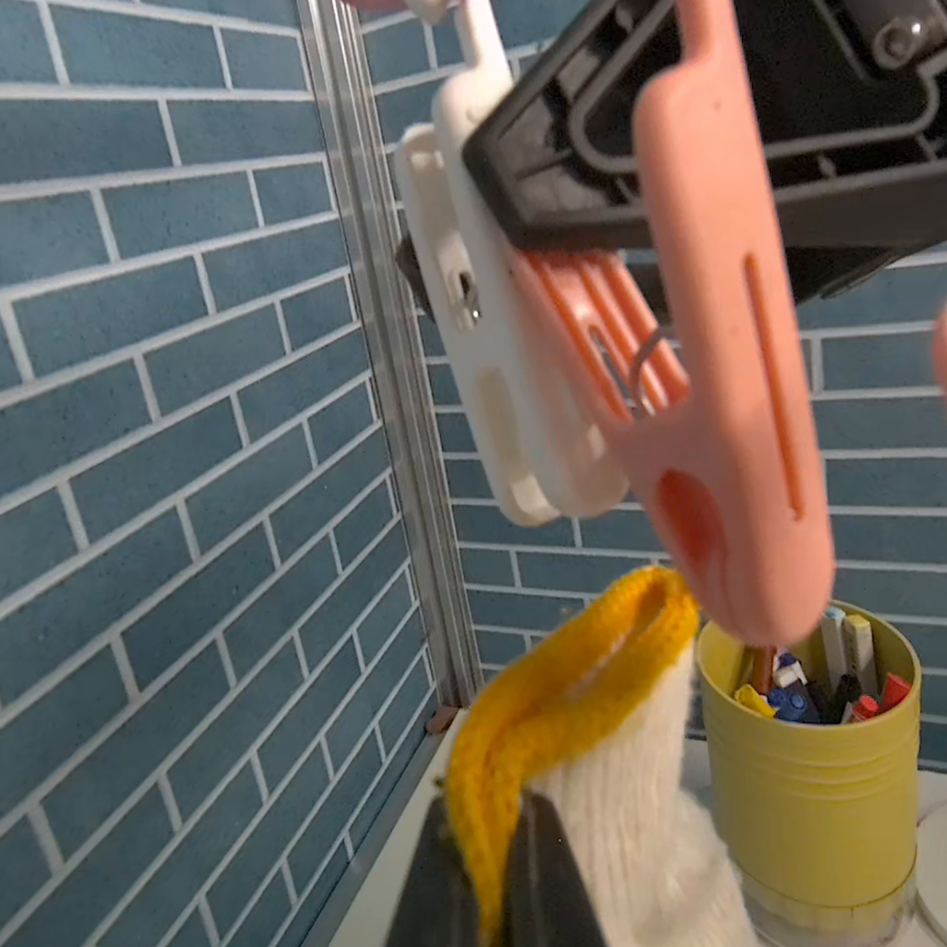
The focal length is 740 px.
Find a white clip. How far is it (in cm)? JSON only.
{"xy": [548, 461], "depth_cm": 10.0}
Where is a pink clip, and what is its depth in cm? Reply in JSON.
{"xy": [710, 438], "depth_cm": 7.8}
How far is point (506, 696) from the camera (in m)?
0.084
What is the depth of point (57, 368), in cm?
35.9
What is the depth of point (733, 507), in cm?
7.9
